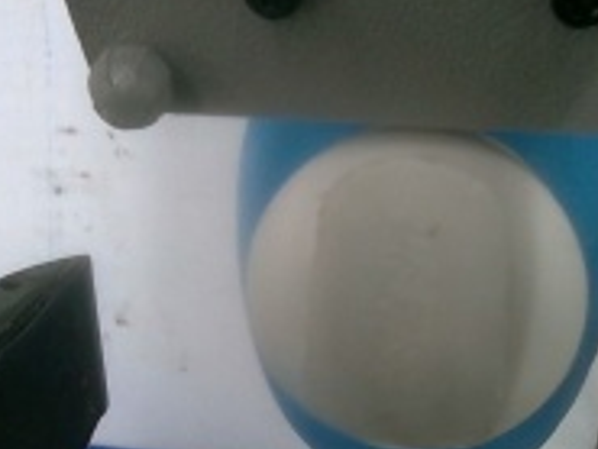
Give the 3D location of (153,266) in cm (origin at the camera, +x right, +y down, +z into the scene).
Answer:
(-7.6, 2.2, 37.3)

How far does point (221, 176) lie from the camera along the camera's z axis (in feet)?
1.177

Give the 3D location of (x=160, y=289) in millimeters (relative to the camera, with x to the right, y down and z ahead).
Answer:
(-73, 35, 375)

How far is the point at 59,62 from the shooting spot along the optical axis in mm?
362

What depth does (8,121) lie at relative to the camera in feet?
1.218

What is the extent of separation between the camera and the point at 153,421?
0.390 meters

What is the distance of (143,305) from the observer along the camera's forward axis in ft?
1.241

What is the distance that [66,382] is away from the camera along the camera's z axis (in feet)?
0.291

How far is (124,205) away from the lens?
369mm

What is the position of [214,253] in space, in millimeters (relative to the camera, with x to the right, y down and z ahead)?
(-43, 15, 367)

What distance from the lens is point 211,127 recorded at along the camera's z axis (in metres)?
0.355

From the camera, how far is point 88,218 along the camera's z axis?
374 mm
